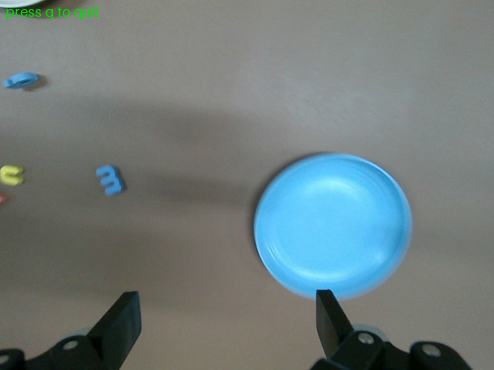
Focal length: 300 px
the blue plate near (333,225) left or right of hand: right
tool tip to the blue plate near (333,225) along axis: 9 in
